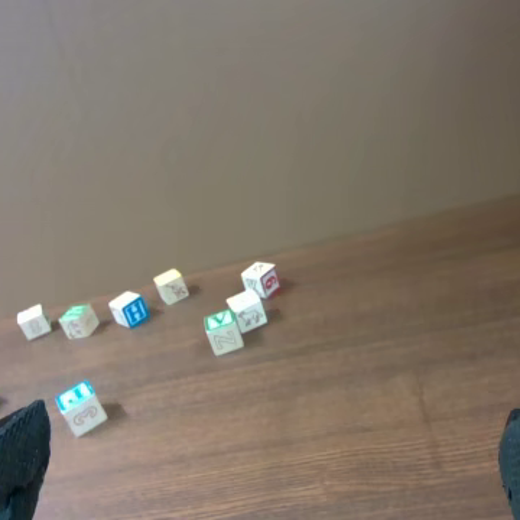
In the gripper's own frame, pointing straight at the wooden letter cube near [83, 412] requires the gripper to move down.
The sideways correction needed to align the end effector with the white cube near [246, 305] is 3.2 centimetres to the left.
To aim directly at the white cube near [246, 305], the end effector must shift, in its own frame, down.
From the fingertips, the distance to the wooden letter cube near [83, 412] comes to 35.7 centimetres.
